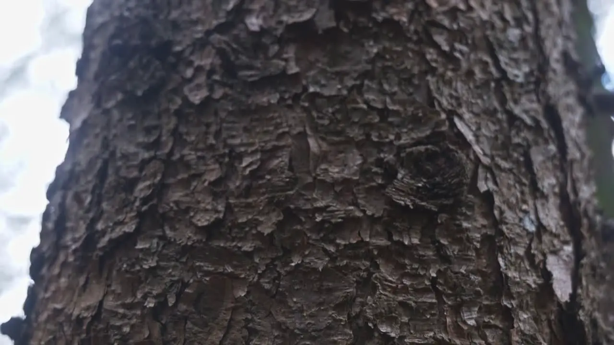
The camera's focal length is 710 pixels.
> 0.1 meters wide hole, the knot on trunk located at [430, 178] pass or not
yes
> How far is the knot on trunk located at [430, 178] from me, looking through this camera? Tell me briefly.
The depth is 0.424 meters.
